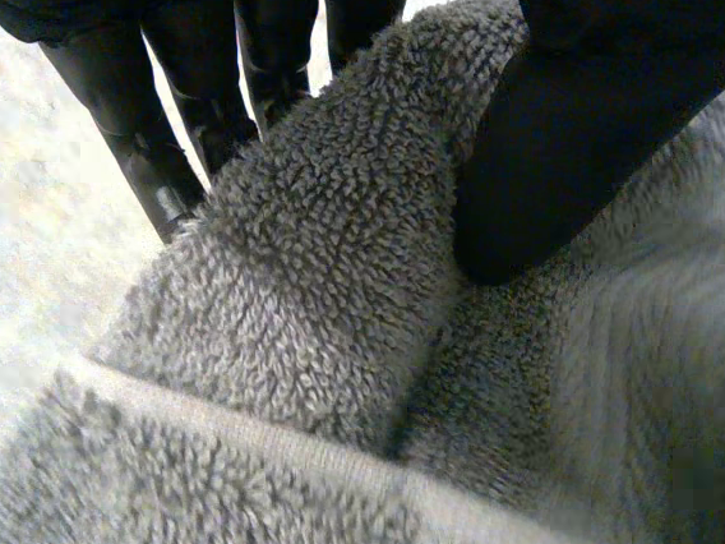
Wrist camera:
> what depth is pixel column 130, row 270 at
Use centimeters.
It's roughly 45.8 centimeters from the lens.
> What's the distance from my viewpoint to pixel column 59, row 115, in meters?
0.417 meters.
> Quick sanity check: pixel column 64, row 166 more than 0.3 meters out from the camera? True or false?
true
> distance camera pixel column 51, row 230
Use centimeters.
Its depth is about 42.5 centimeters.
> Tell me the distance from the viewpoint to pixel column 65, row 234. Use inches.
17.0 inches.
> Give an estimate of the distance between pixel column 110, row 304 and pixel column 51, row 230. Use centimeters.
Looks like 8.1 centimeters.
